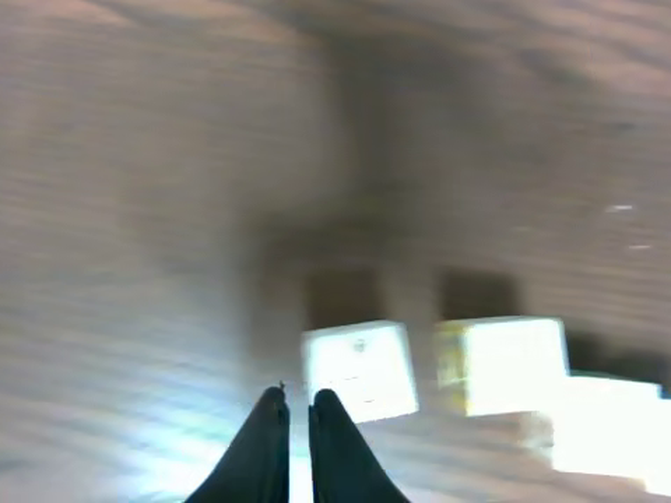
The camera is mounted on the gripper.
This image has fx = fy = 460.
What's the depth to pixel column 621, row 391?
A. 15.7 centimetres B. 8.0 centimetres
A.
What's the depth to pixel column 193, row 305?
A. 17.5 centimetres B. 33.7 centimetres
A.
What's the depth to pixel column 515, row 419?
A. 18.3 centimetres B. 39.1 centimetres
A.
